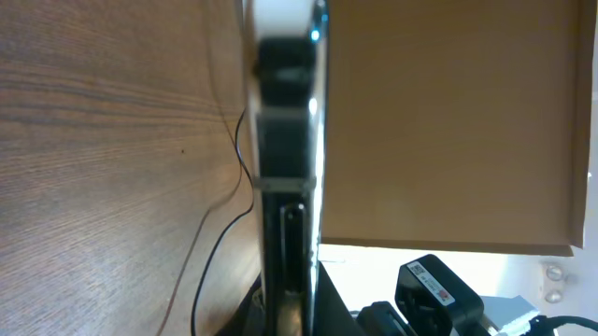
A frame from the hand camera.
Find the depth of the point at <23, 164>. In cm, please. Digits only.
17.8
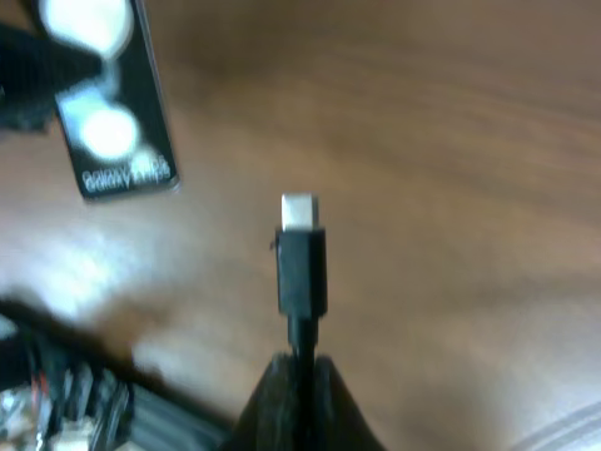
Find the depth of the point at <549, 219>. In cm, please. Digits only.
29.3
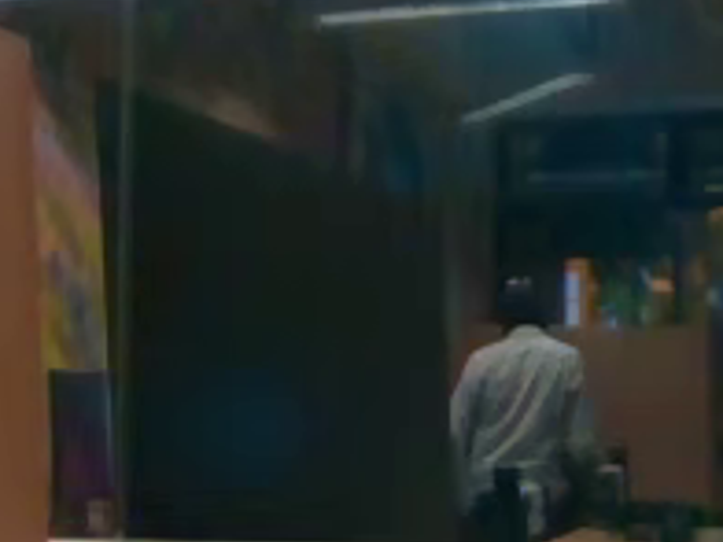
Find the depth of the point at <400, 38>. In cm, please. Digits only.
102.5
